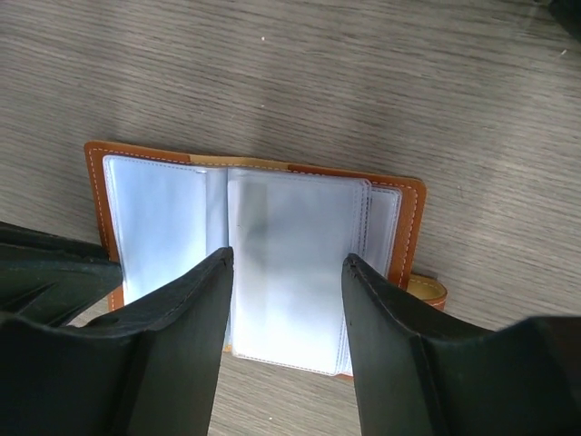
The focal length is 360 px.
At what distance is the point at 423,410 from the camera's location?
0.064 meters

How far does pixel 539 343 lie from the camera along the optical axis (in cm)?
3.6

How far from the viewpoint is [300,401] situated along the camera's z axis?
19.3 centimetres

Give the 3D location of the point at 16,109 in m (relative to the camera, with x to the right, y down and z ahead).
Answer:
(-0.140, -0.055, 0.179)

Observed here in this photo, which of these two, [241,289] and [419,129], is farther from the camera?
[241,289]

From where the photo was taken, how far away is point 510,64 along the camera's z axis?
122mm

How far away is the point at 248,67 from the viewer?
0.145 metres

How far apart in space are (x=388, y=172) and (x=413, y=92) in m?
0.031

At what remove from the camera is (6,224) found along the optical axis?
0.493 feet

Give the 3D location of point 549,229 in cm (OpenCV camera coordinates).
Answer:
(10.0, 0.5, 13.6)

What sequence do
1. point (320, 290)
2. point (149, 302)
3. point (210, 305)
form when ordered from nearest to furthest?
point (149, 302) < point (210, 305) < point (320, 290)

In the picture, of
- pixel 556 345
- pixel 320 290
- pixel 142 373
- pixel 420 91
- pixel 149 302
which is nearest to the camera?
pixel 556 345

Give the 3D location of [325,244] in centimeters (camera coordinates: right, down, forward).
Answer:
(1.4, 1.2, 15.2)

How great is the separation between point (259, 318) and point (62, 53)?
154 mm

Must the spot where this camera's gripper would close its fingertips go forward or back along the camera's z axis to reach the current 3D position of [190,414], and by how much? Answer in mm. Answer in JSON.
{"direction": "back", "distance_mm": 59}

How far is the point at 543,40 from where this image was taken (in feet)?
0.388

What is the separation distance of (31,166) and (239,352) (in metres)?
0.148

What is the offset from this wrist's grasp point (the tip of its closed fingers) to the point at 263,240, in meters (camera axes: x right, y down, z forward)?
(-0.010, -0.008, 0.008)

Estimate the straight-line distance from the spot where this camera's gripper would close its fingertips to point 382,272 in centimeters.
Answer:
4.2

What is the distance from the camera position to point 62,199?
0.623 ft

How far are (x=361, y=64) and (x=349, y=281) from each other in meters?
0.082

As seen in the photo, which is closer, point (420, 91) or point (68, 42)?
point (420, 91)

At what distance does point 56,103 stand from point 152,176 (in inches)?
2.55

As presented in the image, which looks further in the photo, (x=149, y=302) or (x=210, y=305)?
(x=210, y=305)

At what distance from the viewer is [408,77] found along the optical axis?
0.432 feet

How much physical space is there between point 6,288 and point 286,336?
117 mm

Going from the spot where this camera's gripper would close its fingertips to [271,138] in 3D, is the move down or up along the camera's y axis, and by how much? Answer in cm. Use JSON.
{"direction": "up", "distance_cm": 5.2}
